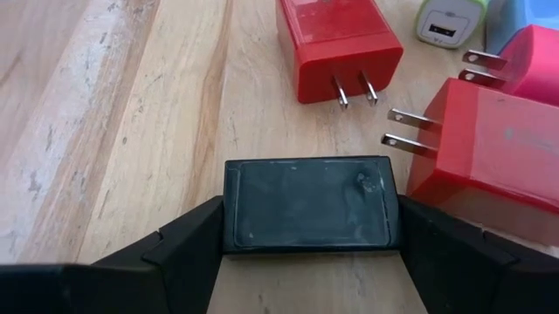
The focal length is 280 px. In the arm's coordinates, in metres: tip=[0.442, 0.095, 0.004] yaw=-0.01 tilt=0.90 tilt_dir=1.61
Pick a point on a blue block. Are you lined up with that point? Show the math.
Blue block: at (511, 13)
Where the gripper would land if lowered vertically: (308, 205)
Error right in the image ≈ 0.098 m
Error up in the image ≈ 0.084 m
Image right, in the arm's axes = (cos(yaw), sin(yaw)) = (cos(-0.01), sin(-0.01)) = (1.000, -0.010)
Image up, in the arm's axes = (-sin(yaw), cos(yaw)) = (0.010, 1.000)
Move = error right * image right + error up * image up = 0.098 * (1.000, -0.010) + 0.084 * (0.010, 1.000) = (0.099, 0.083) m
Goal = tip + move = (0.442, 0.095) + (0.099, 0.083) = (0.541, 0.178) m
Length of the move = sqrt(0.099^2 + 0.083^2) = 0.129 m
Lined up (within 0.02 m)? 0.129 >= 0.02, so no
